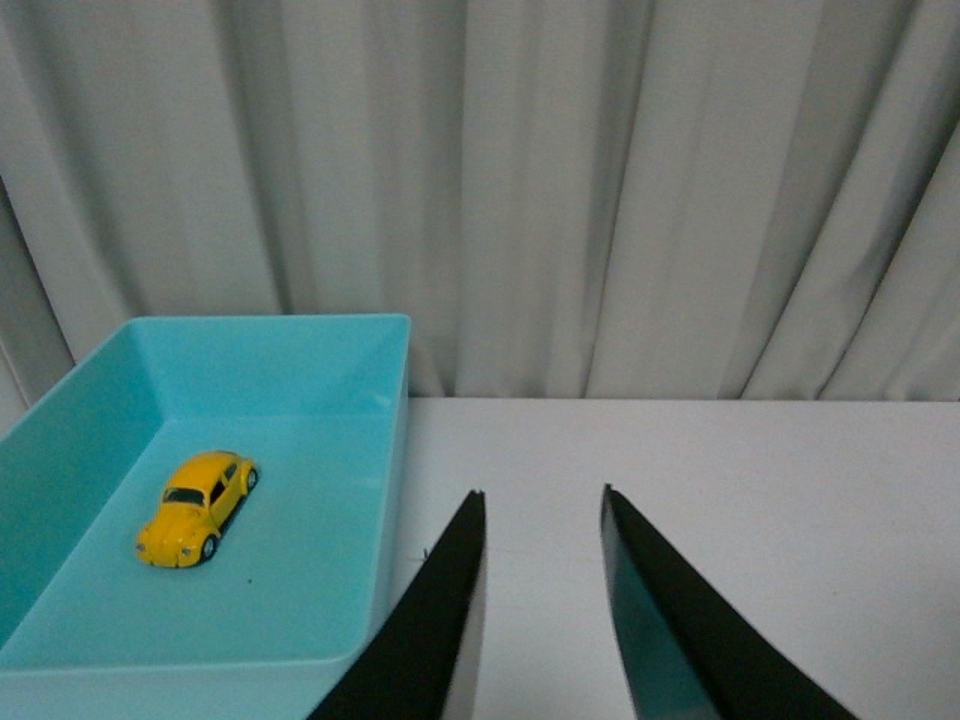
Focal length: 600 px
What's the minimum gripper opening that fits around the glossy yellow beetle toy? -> approximately 4.6 centimetres
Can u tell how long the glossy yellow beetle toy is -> approximately 9.0 centimetres
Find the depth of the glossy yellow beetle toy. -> approximately 40.6 centimetres
